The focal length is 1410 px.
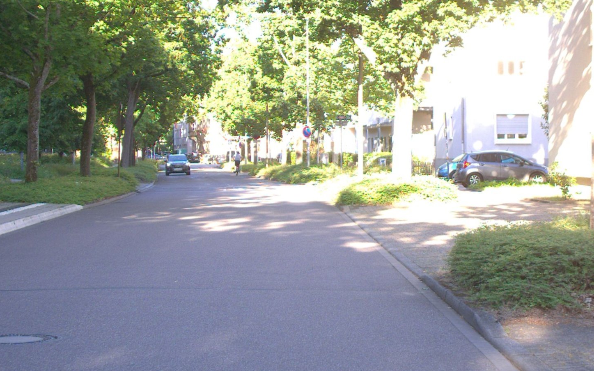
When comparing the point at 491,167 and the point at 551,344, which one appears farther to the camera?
the point at 491,167

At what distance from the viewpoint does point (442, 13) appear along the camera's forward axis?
121 ft

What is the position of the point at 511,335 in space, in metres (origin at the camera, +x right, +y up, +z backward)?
(1.84, -1.27, -12.07)

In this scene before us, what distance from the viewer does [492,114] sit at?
69.8m

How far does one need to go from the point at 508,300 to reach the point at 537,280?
13.4 inches

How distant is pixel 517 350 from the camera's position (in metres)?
11.7

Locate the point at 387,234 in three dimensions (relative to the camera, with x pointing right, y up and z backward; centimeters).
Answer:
(167, -90, -2607)

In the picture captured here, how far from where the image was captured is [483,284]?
47.0ft

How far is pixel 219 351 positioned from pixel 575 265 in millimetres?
3565

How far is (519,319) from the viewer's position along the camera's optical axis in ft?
41.2

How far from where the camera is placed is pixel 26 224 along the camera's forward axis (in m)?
28.4

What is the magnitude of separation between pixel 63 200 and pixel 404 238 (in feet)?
47.2

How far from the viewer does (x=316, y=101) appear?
76085 millimetres

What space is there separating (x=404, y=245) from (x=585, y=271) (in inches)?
409

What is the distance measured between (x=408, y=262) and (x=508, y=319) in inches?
288

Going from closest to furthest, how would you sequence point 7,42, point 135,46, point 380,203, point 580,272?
point 580,272 → point 380,203 → point 135,46 → point 7,42

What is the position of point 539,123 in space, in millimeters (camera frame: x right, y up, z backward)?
(12062, 3055, -70028)

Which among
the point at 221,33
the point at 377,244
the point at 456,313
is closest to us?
the point at 456,313

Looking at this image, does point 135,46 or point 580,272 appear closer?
point 580,272

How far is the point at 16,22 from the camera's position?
134 feet

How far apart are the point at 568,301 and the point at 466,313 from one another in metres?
1.47

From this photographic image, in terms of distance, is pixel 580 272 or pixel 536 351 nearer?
pixel 536 351

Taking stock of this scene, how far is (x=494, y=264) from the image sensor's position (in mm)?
13857
